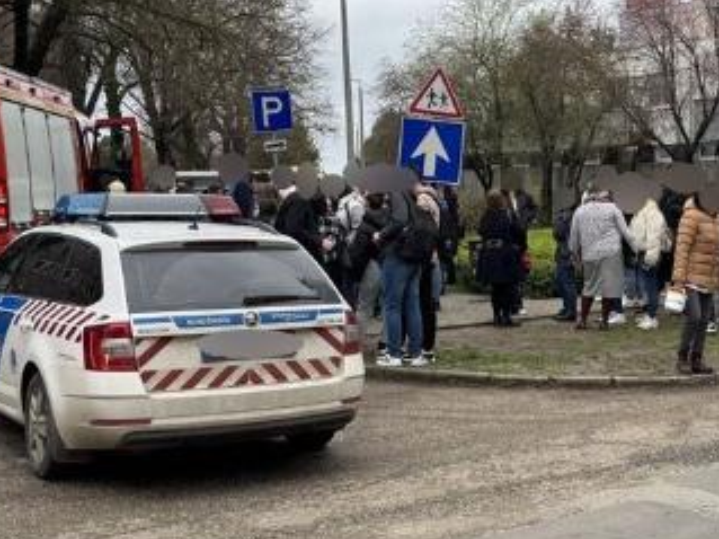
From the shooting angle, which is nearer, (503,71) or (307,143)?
(503,71)

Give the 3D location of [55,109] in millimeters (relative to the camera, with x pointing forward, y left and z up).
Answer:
(21126, 4566, 2451)

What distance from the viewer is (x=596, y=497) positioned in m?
7.06

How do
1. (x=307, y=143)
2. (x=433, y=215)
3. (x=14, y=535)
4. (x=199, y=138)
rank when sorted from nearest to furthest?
(x=14, y=535)
(x=433, y=215)
(x=199, y=138)
(x=307, y=143)

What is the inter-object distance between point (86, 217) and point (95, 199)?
94cm

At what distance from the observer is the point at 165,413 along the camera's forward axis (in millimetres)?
7467

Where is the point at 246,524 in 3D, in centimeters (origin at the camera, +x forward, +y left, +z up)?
(687, 55, -128)

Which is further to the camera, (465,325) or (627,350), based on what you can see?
(465,325)

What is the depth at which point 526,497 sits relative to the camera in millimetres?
7139

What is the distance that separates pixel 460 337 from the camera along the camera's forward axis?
47.3 feet

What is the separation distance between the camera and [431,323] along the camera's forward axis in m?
12.4

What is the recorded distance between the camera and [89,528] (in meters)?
6.89

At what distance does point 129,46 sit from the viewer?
28.0 m

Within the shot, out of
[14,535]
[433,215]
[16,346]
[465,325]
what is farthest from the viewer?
[465,325]

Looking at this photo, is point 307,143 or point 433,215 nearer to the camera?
point 433,215

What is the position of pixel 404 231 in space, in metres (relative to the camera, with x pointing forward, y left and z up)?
(11.60, -0.40, 0.33)

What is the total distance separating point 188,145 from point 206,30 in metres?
23.2

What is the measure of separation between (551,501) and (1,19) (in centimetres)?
2811

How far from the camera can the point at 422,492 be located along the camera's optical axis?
7396 mm

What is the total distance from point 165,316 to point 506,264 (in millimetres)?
7659

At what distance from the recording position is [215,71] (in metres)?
30.1

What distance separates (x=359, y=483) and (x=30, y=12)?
26205mm

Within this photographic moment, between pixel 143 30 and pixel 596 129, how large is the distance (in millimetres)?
27224
